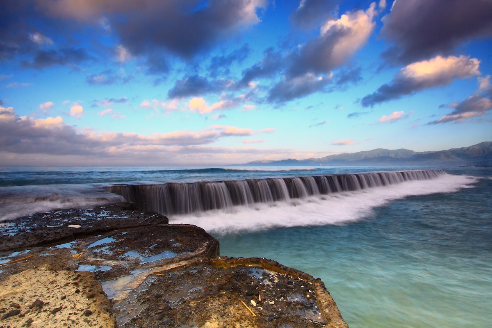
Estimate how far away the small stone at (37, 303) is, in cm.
191.6
